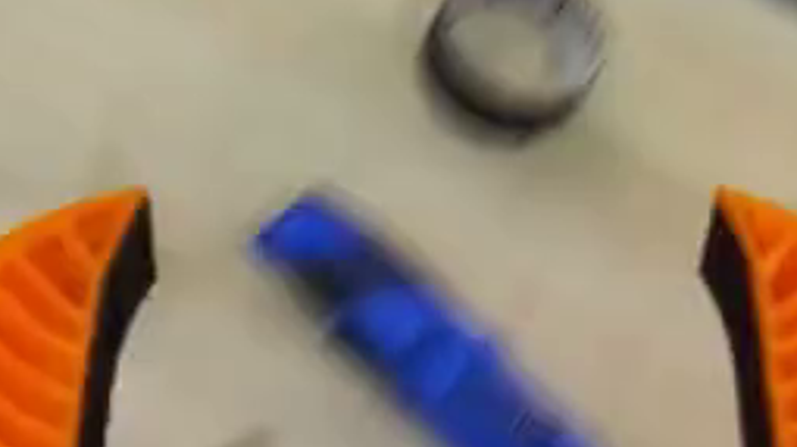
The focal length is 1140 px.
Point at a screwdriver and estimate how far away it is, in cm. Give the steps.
Pixel: (432, 370)
Edge pixels: (410, 414), (491, 337)
Apparent size = sqrt((491 - 410)^2 + (414 - 337)^2) = 112 px
Real size ≈ 5.3 cm
Distance from the camera = focal length * real size / apparent size = 1140 * 5.3 / 112 = 53.9 cm
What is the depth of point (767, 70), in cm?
65.1
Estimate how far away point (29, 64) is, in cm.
54.9
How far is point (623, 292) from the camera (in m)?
0.577
